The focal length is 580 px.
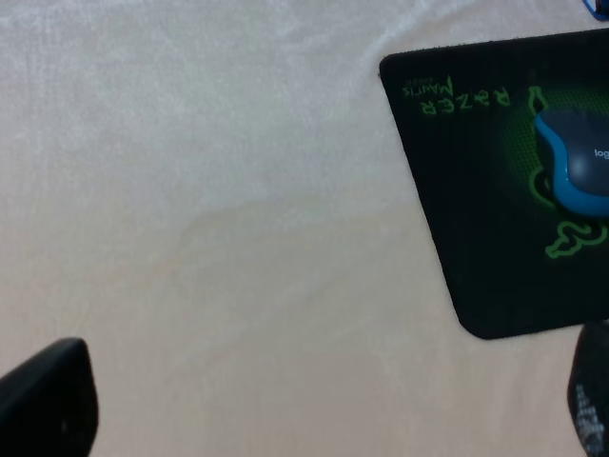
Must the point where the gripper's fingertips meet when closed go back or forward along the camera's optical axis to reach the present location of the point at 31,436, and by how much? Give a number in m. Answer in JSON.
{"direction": "back", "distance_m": 0.040}

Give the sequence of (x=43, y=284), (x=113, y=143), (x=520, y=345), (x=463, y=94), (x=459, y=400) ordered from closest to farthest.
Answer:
1. (x=520, y=345)
2. (x=459, y=400)
3. (x=43, y=284)
4. (x=113, y=143)
5. (x=463, y=94)

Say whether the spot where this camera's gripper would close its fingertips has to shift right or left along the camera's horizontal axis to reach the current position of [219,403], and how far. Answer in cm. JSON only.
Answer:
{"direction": "left", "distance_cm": 5.6}

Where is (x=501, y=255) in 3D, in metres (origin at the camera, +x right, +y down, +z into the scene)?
(0.128, 0.016, 0.387)

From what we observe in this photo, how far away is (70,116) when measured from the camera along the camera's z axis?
0.437 m

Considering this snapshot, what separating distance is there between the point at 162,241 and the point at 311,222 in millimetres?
101

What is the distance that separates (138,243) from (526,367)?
1.026 feet

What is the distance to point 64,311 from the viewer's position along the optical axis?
360 millimetres

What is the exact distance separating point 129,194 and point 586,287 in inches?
12.27

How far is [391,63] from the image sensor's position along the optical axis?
473mm

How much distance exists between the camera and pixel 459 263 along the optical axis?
0.384 metres

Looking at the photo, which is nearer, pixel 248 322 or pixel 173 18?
pixel 248 322

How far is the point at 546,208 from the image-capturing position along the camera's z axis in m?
0.406

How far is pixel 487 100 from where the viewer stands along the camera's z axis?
1.491 feet

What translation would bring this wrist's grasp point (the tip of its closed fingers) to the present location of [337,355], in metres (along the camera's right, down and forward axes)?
(0.013, 0.045, 0.228)

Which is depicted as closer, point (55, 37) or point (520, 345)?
point (520, 345)

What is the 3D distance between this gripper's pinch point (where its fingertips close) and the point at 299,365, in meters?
0.229

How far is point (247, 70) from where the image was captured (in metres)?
0.466

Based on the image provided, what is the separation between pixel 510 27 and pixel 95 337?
1.351ft

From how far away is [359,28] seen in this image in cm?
49.4

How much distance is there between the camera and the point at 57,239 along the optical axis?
385 millimetres

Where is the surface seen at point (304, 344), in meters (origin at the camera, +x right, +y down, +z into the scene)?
(-0.004, 0.069, 0.354)

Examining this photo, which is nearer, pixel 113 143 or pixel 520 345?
pixel 520 345

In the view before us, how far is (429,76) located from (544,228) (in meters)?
0.154

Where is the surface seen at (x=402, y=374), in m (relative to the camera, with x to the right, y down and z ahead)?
(0.056, 0.085, 0.347)

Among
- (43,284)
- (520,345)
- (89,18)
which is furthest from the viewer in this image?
(89,18)

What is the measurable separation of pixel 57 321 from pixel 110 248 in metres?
0.056
